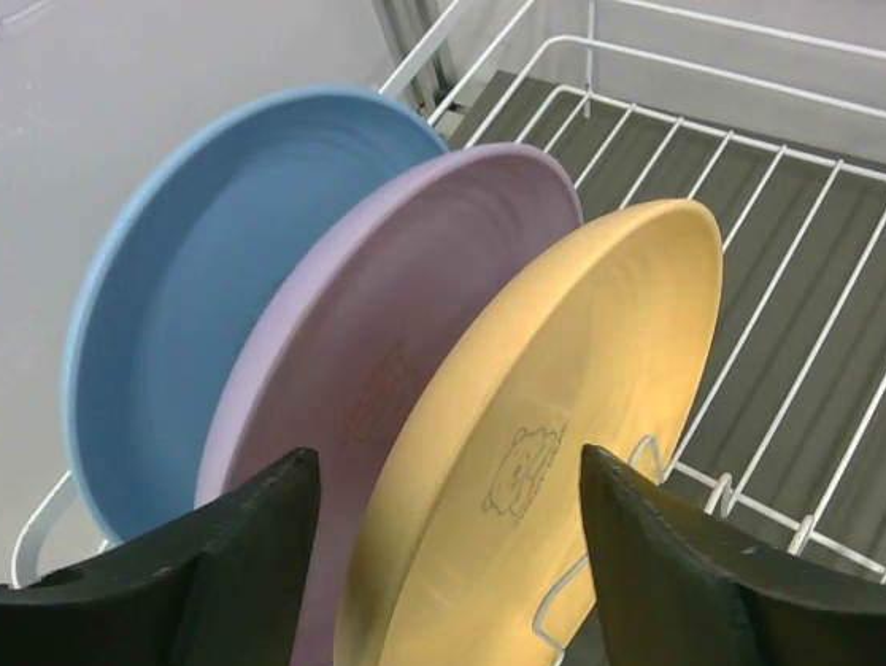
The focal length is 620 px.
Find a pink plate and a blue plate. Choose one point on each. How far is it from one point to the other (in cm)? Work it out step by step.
Pink plate: pixel (383, 317), depth ≈ 19.5 cm
Blue plate: pixel (204, 245), depth ≈ 19.4 cm
Offset across the image ≈ 6.1 cm
Depth offset = 19.5 − 19.4 = 0.1 cm
Total distance = √(offset across the image² + depth offset²) = √(6.1² + 0.1²) = 6.1 cm
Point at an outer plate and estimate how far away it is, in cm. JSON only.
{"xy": [588, 353], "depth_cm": 20.7}
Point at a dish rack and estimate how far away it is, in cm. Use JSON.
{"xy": [810, 445], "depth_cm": 28.9}
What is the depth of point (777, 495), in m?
0.285
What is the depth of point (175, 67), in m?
0.314
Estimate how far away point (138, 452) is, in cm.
20.3
